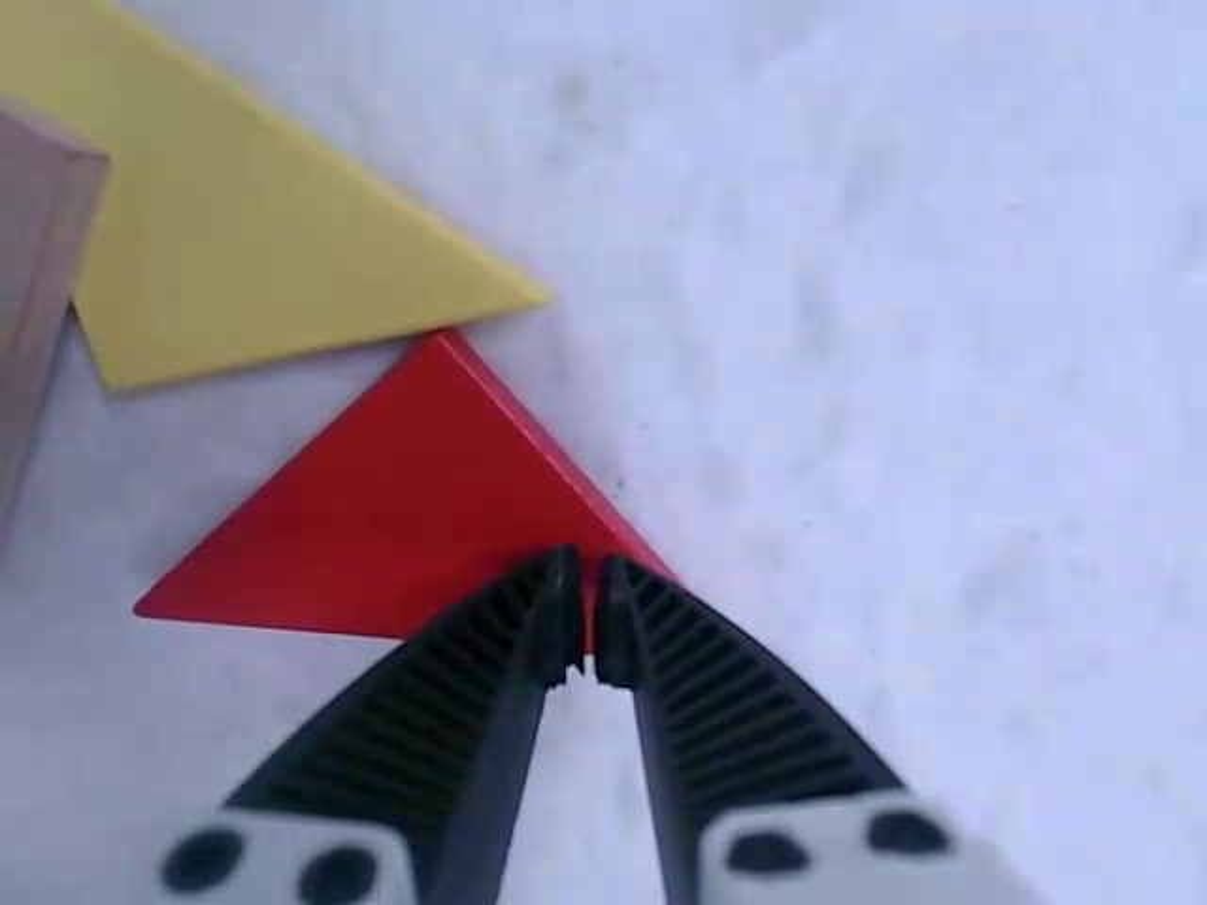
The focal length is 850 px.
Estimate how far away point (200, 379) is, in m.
0.134
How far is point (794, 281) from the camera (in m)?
0.126
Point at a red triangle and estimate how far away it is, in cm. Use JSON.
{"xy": [434, 485], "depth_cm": 12.8}
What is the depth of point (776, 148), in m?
0.121
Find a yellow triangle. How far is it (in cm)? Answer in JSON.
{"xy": [246, 246], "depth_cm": 12.2}
